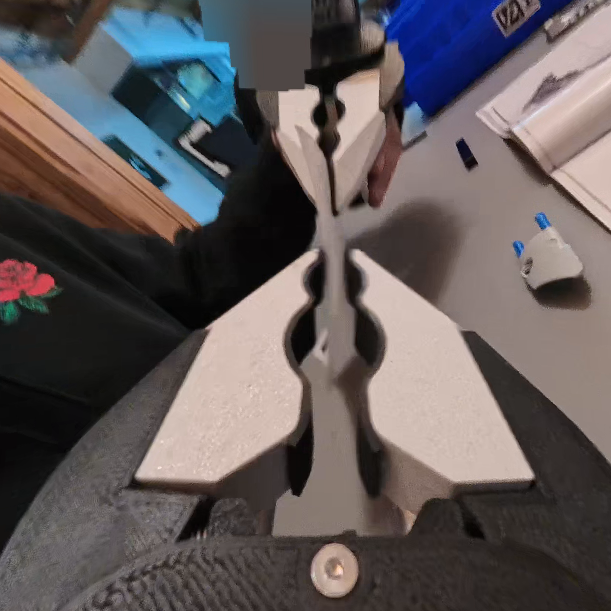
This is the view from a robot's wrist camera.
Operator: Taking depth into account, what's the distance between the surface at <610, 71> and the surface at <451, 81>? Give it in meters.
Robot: 0.275 meters
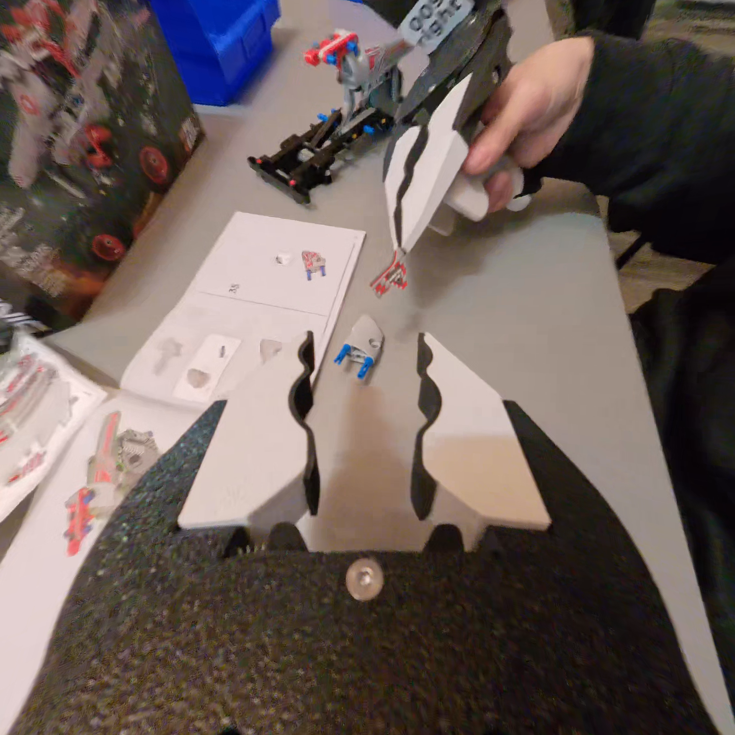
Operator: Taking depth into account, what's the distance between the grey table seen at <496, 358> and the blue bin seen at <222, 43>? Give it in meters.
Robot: 0.446 meters
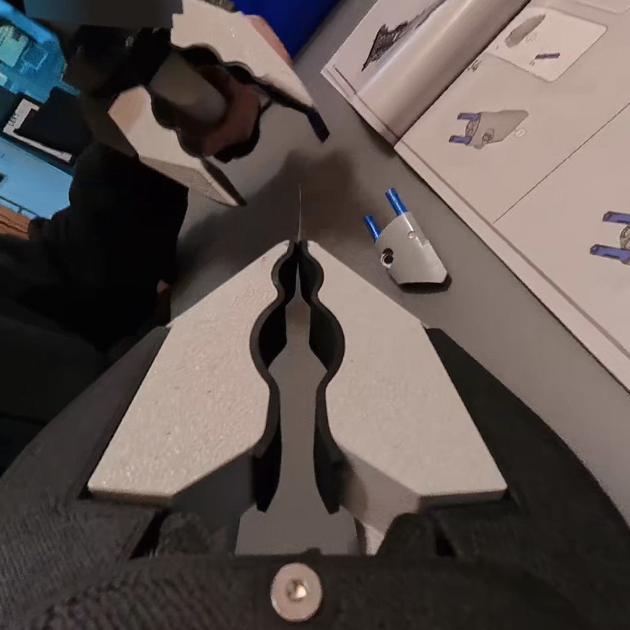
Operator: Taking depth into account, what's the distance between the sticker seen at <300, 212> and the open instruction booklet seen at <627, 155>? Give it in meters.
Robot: 0.194 meters
